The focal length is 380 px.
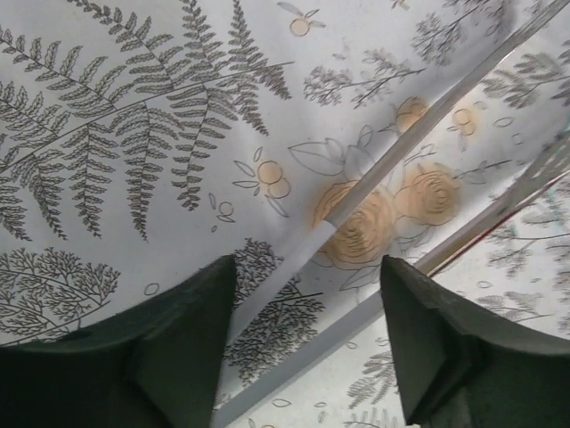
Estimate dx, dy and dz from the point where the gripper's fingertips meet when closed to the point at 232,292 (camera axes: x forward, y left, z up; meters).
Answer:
(-0.003, 0.029, -0.009)

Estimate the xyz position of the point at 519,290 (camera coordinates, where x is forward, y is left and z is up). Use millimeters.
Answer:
(182, -118, -38)

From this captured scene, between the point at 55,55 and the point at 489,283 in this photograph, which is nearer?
the point at 55,55

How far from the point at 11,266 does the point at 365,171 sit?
0.493ft

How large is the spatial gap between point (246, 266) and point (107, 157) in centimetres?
7.2

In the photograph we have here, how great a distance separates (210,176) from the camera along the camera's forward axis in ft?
0.545

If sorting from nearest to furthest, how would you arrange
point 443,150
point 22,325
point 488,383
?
point 488,383 → point 22,325 → point 443,150

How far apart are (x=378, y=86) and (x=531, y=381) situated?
15.1 cm

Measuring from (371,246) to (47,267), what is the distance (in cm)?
13.5

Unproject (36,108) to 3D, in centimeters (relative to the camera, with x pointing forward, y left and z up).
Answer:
(15.9, 9.8, 4.2)

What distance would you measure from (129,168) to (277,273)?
76 millimetres

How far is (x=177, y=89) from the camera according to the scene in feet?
0.541

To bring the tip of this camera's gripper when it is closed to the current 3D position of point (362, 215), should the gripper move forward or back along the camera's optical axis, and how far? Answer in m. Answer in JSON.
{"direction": "forward", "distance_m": 0.025}

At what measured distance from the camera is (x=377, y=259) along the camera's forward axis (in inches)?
6.86

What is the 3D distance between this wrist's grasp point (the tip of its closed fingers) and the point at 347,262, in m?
0.030

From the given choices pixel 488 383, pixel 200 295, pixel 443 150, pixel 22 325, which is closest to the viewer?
pixel 488 383

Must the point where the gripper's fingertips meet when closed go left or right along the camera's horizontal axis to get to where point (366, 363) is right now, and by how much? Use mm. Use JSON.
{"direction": "right", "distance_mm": 28}

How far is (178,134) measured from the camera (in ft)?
0.541

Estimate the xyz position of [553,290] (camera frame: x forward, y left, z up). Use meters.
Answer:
(0.185, -0.138, -0.039)

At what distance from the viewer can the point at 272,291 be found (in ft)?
0.554

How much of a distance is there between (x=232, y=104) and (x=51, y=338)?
12.0 centimetres

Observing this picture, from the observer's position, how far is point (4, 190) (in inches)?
6.19

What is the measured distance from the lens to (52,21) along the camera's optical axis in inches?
6.29

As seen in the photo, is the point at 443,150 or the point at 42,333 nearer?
the point at 42,333

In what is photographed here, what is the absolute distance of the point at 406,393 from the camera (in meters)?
0.110

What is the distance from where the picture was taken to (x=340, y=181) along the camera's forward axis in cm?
17.3
